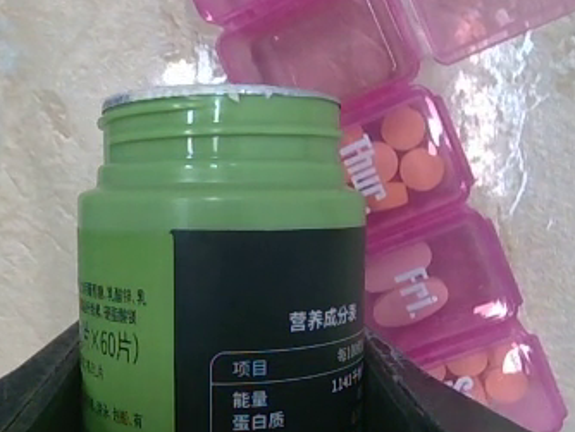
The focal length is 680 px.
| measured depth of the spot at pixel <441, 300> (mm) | 154 |
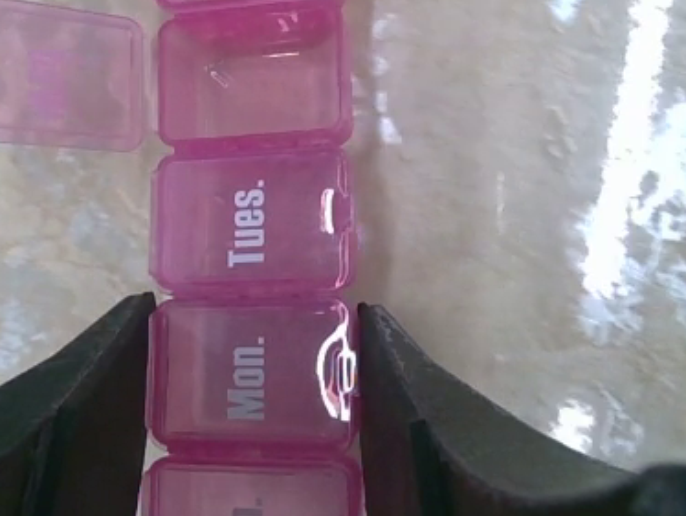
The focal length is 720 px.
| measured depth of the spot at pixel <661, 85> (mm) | 154 |
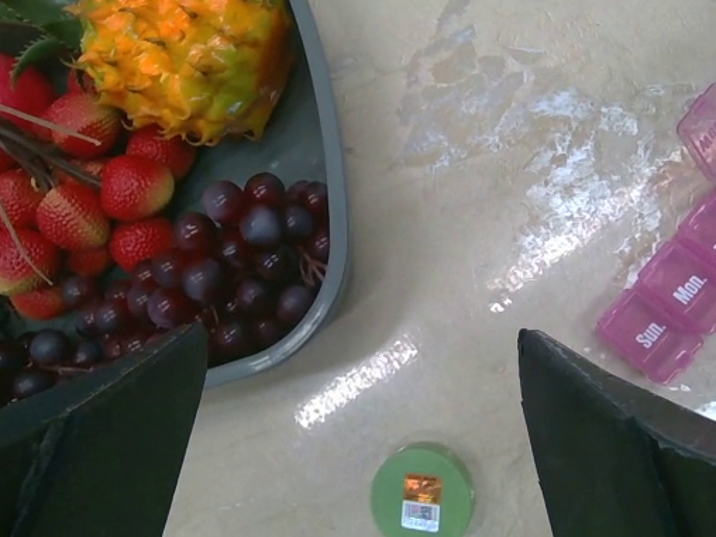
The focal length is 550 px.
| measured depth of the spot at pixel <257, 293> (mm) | 275 |
